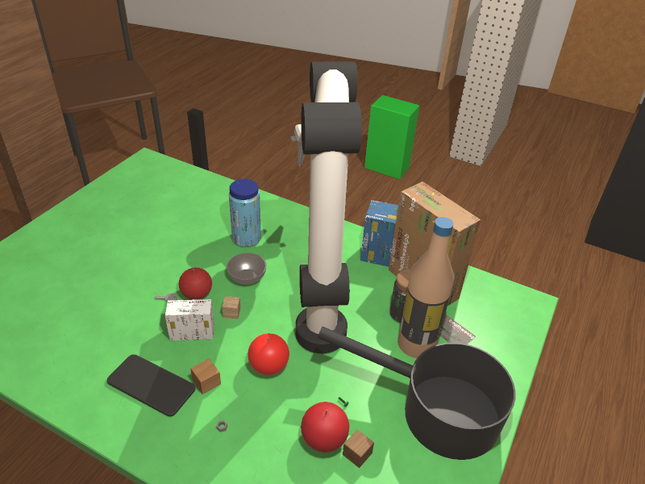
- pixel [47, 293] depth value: 1.20 metres.
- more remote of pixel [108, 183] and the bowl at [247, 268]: Pixel [108, 183].
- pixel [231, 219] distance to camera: 1.30 metres.
